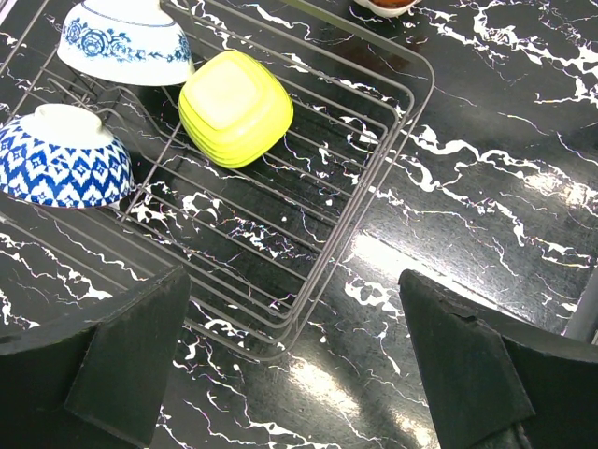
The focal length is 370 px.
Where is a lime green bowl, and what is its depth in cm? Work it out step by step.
Position in the image: (235, 108)
Opposite edges: (196, 72), (270, 146)
Size in pixels = √((270 − 196)² + (146 − 72)²) = 105 px
Real size ≈ 9.4 cm
Distance = focal length × real size ÷ size in pixels = 370 × 9.4 ÷ 105 = 33.1 cm
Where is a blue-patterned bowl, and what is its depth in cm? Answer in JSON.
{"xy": [61, 159], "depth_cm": 28.7}
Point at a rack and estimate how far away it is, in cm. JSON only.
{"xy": [260, 233], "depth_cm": 37.5}
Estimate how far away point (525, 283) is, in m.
0.350
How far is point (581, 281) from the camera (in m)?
0.347
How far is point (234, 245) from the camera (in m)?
0.375
